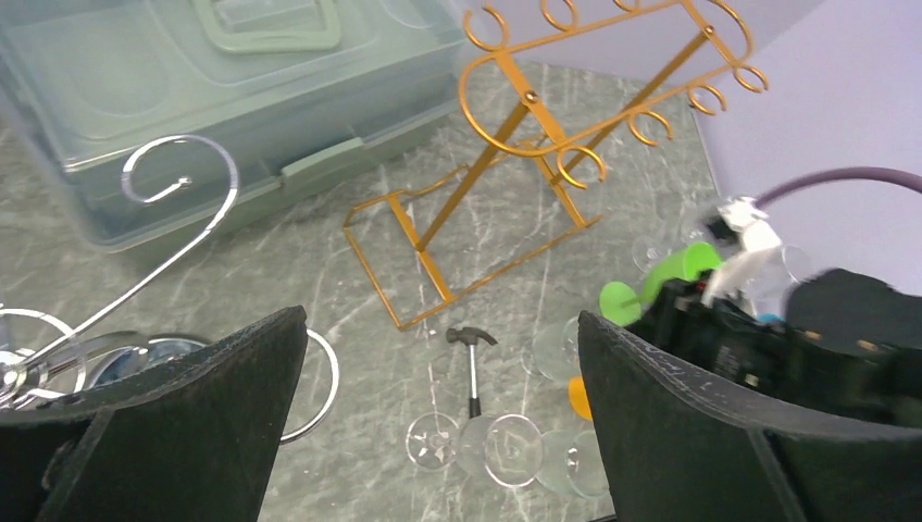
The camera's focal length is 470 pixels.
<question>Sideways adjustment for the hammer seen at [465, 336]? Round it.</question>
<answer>About 1 cm right, I think.</answer>
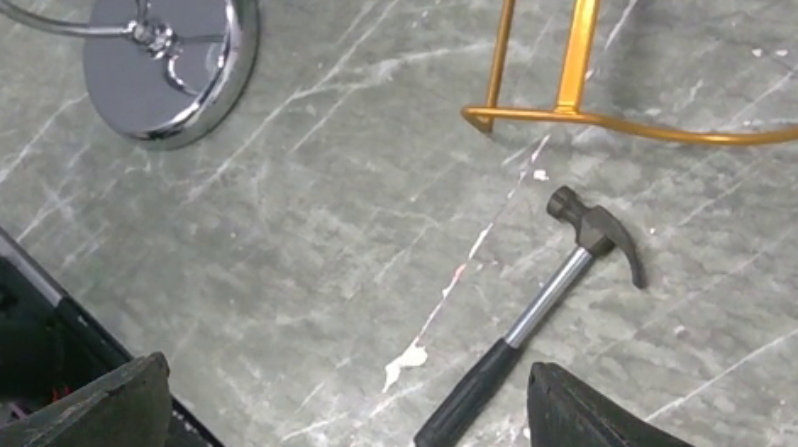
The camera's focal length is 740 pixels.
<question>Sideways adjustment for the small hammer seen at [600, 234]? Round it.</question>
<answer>About 12 cm right, I think.</answer>
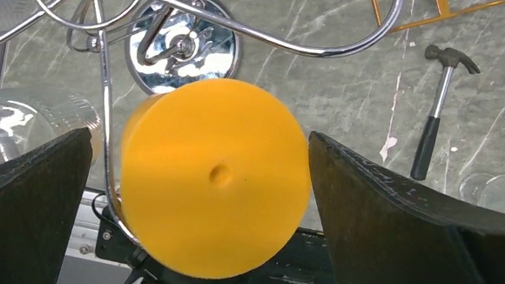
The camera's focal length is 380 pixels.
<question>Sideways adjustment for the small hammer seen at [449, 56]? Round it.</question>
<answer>About 29 cm right, I think.</answer>
